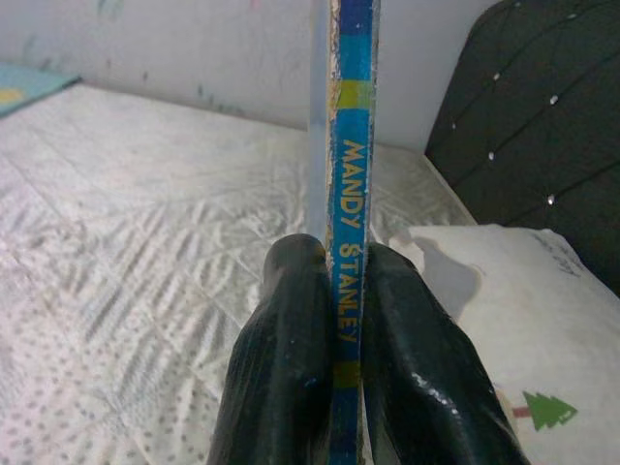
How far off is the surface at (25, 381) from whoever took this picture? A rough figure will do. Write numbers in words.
Forty-six centimetres
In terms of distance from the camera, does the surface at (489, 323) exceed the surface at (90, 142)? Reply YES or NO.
NO
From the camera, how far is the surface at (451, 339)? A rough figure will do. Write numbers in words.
Six centimetres
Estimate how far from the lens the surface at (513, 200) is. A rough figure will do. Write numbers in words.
Ninety-six centimetres
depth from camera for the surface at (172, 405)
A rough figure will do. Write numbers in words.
Forty-seven centimetres
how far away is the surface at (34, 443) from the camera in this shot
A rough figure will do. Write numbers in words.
Forty-one centimetres
